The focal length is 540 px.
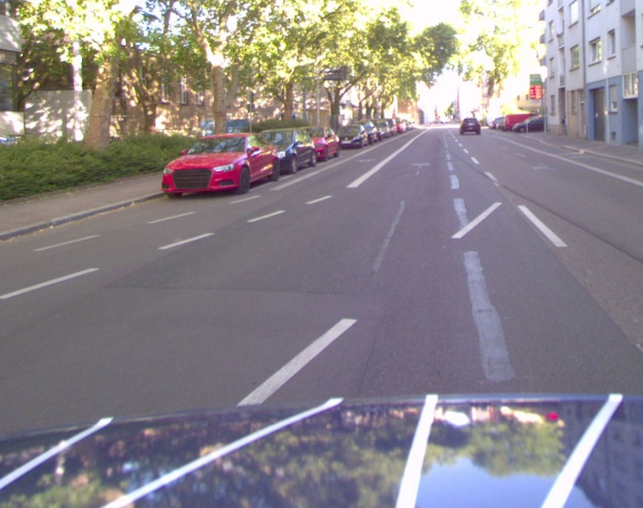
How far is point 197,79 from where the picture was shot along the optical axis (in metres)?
54.9

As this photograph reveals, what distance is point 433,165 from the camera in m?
18.6

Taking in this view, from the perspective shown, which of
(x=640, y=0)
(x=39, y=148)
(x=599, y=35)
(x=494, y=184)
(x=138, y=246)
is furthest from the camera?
(x=599, y=35)

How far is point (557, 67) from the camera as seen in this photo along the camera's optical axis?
117 feet

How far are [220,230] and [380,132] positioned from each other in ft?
102

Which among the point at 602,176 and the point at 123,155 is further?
the point at 123,155

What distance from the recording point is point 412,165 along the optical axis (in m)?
18.8

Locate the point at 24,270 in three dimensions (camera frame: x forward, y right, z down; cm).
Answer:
(801, -360, 7)

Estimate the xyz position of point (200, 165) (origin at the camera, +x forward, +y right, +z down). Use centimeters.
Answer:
(1275, -255, -204)

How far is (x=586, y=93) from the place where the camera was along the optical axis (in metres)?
28.5

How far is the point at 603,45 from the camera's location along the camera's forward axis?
24.7 meters

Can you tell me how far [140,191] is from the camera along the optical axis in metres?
15.0

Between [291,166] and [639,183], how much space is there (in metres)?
10.1

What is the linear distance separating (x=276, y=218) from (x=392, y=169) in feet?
27.9

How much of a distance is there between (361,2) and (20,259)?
2687 centimetres

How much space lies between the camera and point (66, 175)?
14.3 metres

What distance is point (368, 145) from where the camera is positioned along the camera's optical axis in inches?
1337

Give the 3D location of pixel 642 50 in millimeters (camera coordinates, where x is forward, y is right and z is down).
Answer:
(19554, 13460, -8270)

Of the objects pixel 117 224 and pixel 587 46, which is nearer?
pixel 117 224

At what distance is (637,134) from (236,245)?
22.4 metres

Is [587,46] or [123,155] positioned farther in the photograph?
[587,46]

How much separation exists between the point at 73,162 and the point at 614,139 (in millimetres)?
23116

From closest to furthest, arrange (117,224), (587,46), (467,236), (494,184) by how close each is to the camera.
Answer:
(467,236) → (117,224) → (494,184) → (587,46)
